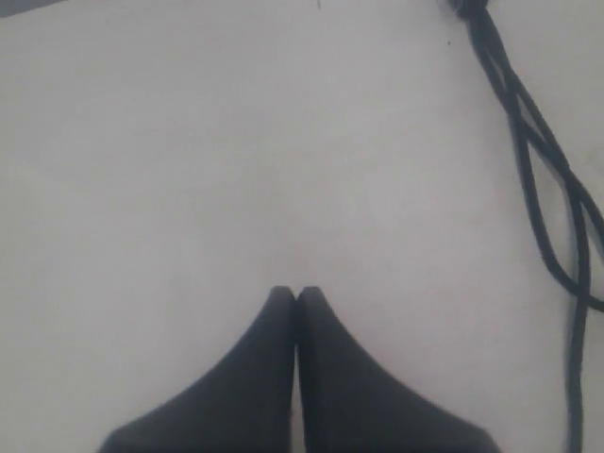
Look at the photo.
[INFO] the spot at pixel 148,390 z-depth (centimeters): 30
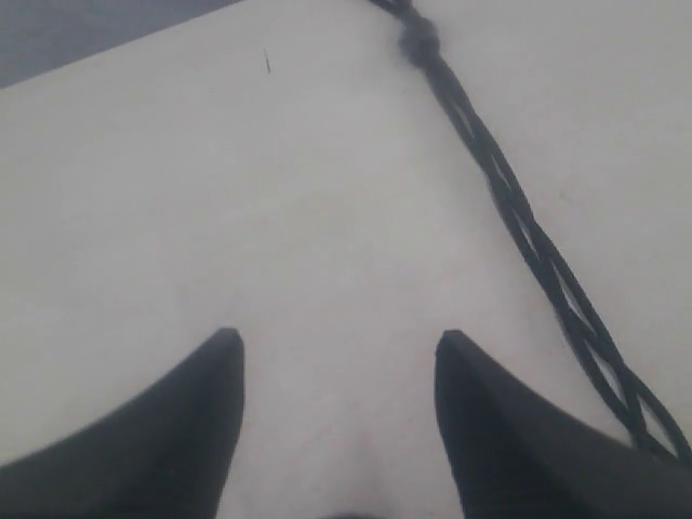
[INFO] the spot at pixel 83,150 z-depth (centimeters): 41
